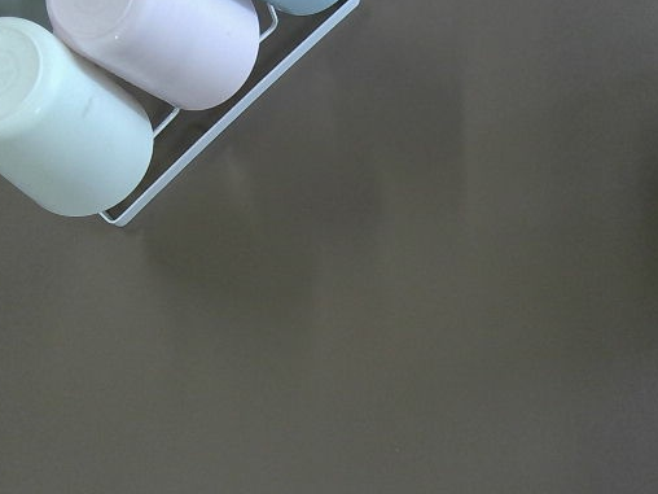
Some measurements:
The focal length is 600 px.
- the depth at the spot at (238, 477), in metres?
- 0.374 m
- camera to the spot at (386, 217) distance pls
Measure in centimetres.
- 38.8 cm
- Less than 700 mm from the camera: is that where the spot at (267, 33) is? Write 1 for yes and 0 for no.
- 1
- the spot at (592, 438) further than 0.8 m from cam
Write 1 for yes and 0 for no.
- 0
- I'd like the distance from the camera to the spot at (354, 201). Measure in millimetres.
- 391 mm
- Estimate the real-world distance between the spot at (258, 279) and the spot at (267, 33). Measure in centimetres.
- 16.5 cm
